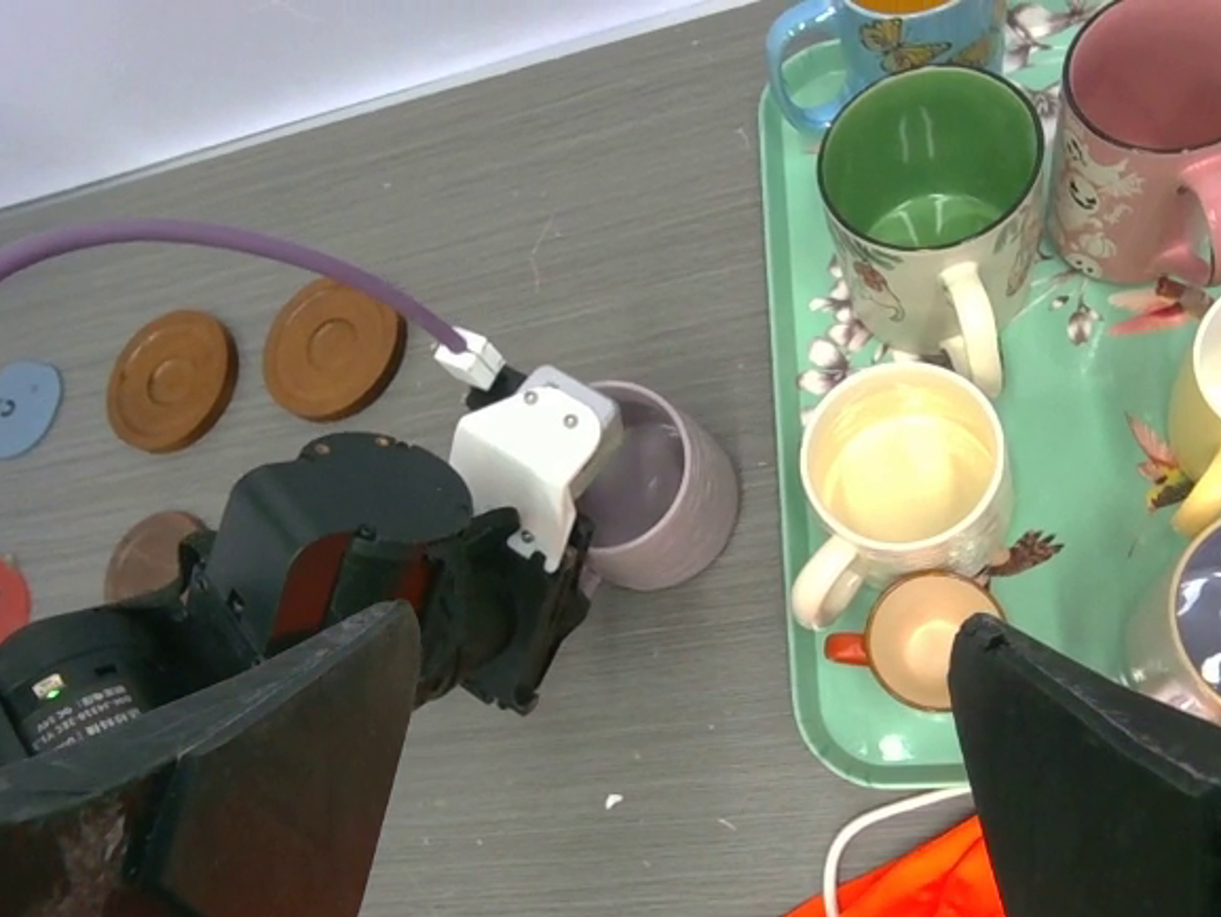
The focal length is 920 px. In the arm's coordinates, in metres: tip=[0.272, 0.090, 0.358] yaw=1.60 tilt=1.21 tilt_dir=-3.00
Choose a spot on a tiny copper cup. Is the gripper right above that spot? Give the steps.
Tiny copper cup: at (922, 637)
Going straight down, the gripper lands at: (885, 757)
Offset right in the picture ≈ 0.025 m
Offset up in the picture ≈ 0.050 m
Picture right, in the arm's axes = (cos(yaw), sin(yaw)) = (cos(1.60), sin(1.60)) = (-0.029, 1.000)
Picture up, in the arm's axes = (-sin(yaw), cos(yaw)) = (-1.000, -0.029)
Move = offset right × picture right + offset up × picture up = 0.025 × (-0.029, 1.000) + 0.050 × (-1.000, -0.029) = (-0.051, 0.024) m
Goal = tip + move = (0.272, 0.090) + (-0.051, 0.024) = (0.221, 0.114) m
Distance to move = √((-0.051)² + 0.024²) = 0.056 m
Lined up (within 0.02 m)? 0.056 ≥ 0.02, so no
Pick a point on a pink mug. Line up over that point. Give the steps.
Pink mug: at (1165, 96)
Going straight down, the gripper lands at: (885, 757)
Offset right in the picture ≈ 0.160 m
Offset up in the picture ≈ 0.291 m
Picture right, in the arm's axes = (cos(yaw), sin(yaw)) = (cos(1.60), sin(1.60)) = (-0.029, 1.000)
Picture up, in the arm's axes = (-sin(yaw), cos(yaw)) = (-1.000, -0.029)
Move = offset right × picture right + offset up × picture up = 0.160 × (-0.029, 1.000) + 0.291 × (-1.000, -0.029) = (-0.296, 0.152) m
Goal = tip + move = (0.272, 0.090) + (-0.296, 0.152) = (-0.024, 0.242) m
Distance to move = √((-0.296)² + 0.152²) = 0.333 m
Lined up before moving (within 0.02 m)? 0.333 ≥ 0.02, so no
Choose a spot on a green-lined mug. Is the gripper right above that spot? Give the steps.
Green-lined mug: at (930, 159)
Going straight down, the gripper lands at: (885, 757)
Offset right in the picture ≈ 0.051 m
Offset up in the picture ≈ 0.301 m
Picture right, in the arm's axes = (cos(yaw), sin(yaw)) = (cos(1.60), sin(1.60)) = (-0.029, 1.000)
Picture up, in the arm's axes = (-sin(yaw), cos(yaw)) = (-1.000, -0.029)
Move = offset right × picture right + offset up × picture up = 0.051 × (-0.029, 1.000) + 0.301 × (-1.000, -0.029) = (-0.302, 0.042) m
Goal = tip + move = (0.272, 0.090) + (-0.302, 0.042) = (-0.030, 0.132) m
Distance to move = √((-0.302)² + 0.042²) = 0.305 m
Lined up (within 0.02 m)? 0.305 ≥ 0.02, so no
